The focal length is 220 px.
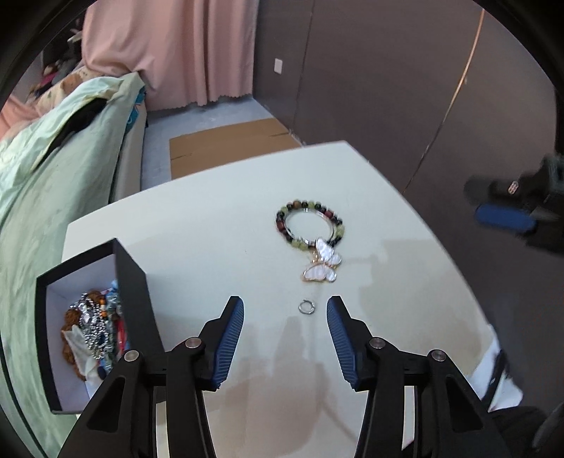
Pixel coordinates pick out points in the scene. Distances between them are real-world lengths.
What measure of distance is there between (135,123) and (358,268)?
3.481 feet

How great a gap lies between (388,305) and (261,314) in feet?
0.368

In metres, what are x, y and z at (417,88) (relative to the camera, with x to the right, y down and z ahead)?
(0.368, -0.430, 0.396)

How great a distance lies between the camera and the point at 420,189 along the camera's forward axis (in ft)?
1.771

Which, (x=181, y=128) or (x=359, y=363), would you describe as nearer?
(x=359, y=363)

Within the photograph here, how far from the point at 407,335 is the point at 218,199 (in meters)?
0.233

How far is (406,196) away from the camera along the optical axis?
60.0 cm

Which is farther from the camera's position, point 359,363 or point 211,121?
point 211,121

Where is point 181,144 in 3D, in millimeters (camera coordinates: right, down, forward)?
(-564, -552, 1009)

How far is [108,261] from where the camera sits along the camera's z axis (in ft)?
0.419

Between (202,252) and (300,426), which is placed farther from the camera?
(202,252)

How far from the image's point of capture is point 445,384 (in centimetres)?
4.7

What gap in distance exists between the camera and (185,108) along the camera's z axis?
4.211ft

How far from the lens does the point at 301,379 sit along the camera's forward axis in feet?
0.454

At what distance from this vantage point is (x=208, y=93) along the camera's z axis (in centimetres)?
118.7

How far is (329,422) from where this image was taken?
0.119 m

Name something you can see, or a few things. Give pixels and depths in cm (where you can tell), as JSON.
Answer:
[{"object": "thin silver bangle", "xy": [294, 231]}, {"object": "small silver ring", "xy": [305, 306]}, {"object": "pale cream bench", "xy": [197, 225], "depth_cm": 20.3}]
